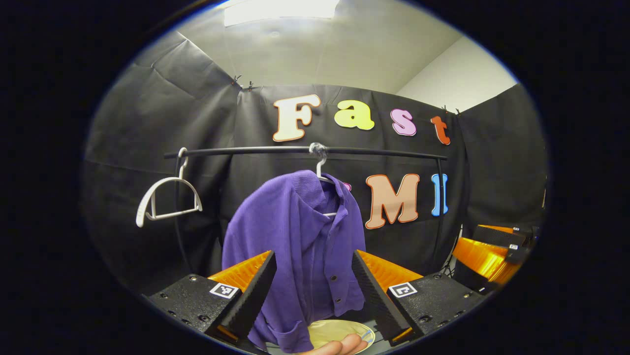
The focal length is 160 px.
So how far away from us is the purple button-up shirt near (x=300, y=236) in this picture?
9.7 in.
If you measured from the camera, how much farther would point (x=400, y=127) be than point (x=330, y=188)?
16.2 in.
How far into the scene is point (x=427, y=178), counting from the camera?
27.3 in.
